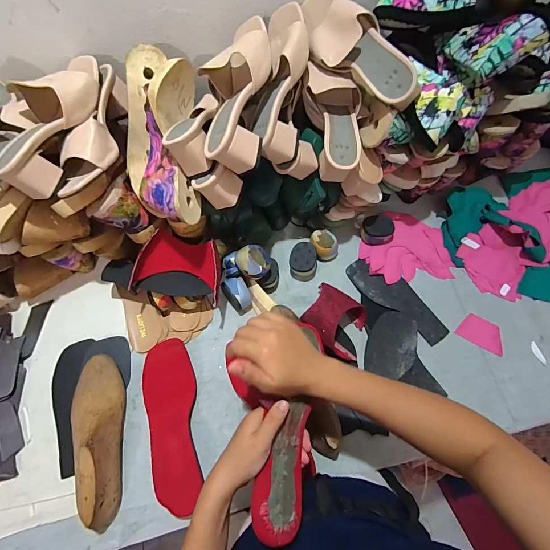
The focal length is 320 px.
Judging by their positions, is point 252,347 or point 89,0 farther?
point 89,0

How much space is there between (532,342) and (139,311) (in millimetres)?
720

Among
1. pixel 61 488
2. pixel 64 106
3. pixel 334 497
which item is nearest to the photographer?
pixel 334 497

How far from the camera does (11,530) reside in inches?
18.30

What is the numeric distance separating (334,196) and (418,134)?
6.53 inches

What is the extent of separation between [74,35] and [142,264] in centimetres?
35.5

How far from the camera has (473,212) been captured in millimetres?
655

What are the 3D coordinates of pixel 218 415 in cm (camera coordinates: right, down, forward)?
(-9.6, 23.6, 53.6)

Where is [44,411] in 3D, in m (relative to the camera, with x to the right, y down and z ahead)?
(-0.388, 0.230, 0.536)

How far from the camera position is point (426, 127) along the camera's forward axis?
1.607 ft

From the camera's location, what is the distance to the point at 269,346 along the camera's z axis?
0.351m

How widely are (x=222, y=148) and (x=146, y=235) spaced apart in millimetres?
220

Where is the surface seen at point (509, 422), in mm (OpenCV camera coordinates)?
(385, 242, 529)

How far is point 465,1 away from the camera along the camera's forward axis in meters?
0.492

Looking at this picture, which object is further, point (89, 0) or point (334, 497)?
point (89, 0)

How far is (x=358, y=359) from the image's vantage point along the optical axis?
568mm

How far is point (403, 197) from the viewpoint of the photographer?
705 millimetres

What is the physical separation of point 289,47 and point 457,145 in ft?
1.064

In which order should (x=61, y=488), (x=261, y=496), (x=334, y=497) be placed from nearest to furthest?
(x=261, y=496)
(x=334, y=497)
(x=61, y=488)

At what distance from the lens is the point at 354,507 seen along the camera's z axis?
38.1 centimetres

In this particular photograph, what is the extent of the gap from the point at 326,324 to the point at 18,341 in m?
0.547

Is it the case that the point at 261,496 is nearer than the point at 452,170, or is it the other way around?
the point at 261,496

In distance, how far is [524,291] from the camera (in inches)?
24.76
